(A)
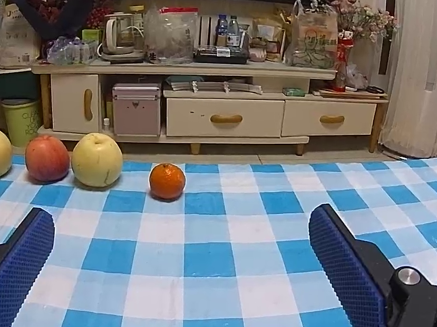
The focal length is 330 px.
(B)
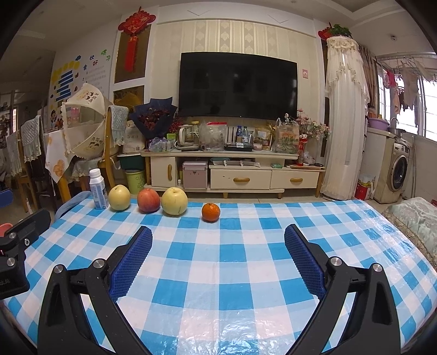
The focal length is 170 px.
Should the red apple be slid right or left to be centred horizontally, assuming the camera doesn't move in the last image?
Right.

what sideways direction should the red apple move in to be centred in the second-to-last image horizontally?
Right.

